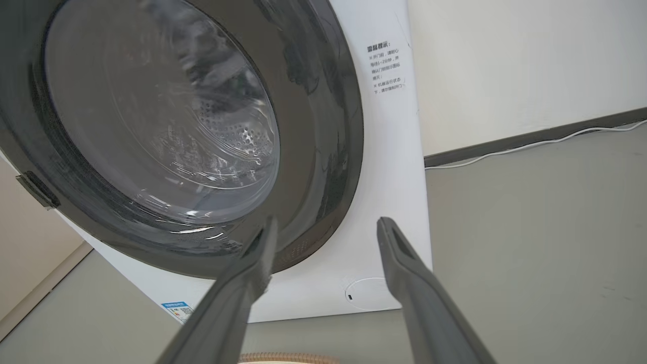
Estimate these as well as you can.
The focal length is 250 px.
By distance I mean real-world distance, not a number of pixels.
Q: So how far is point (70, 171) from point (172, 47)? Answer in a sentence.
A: From point (70, 171) to point (172, 47) it is 24.4 cm.
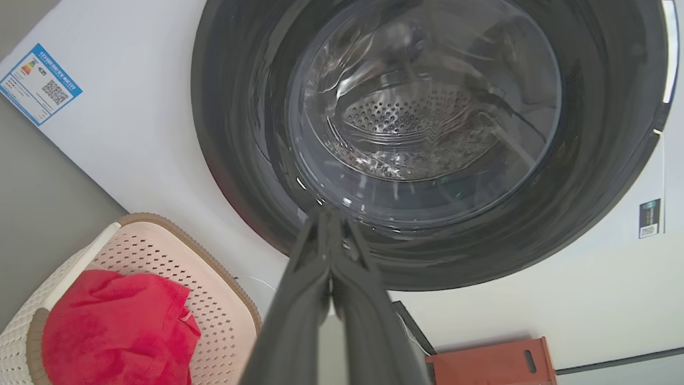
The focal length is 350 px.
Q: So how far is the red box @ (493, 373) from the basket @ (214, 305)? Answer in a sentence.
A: From the red box @ (493, 373) to the basket @ (214, 305) it is 112.4 cm.
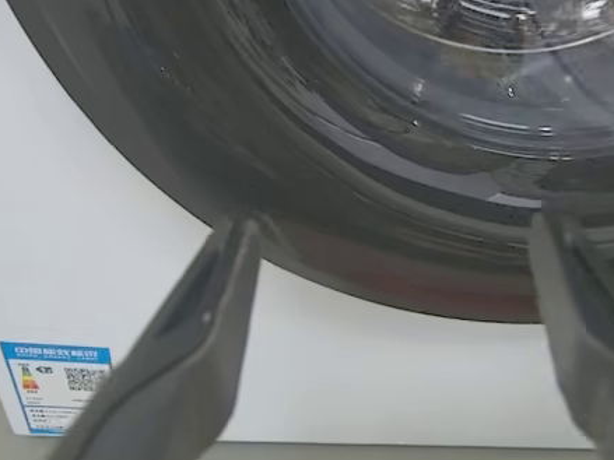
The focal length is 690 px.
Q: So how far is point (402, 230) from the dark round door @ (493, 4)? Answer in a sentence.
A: From point (402, 230) to the dark round door @ (493, 4) it is 11.8 cm.
